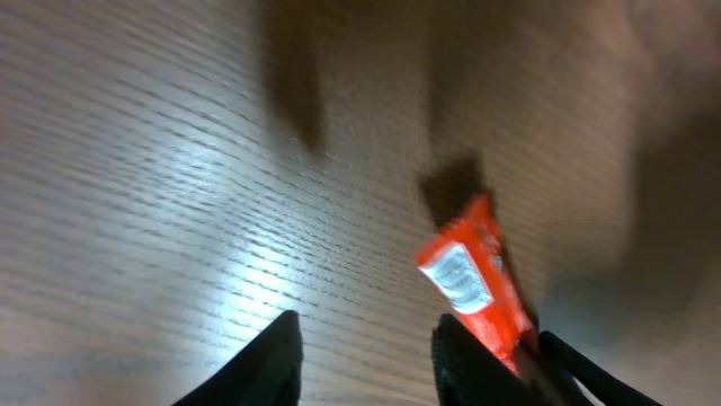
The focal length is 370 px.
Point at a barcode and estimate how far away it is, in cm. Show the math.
Pixel: (452, 272)
Edges: (444, 293), (477, 268)
Span in pixels = √((477 − 444)² + (293 − 268)²) = 41 px
True span ≈ 1.5 cm
Distance from the camera = focal length × true span ÷ span in pixels = 370 × 1.5 ÷ 41 = 13.5 cm
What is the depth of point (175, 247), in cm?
13.4
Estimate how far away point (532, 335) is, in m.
0.18
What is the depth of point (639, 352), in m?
0.21
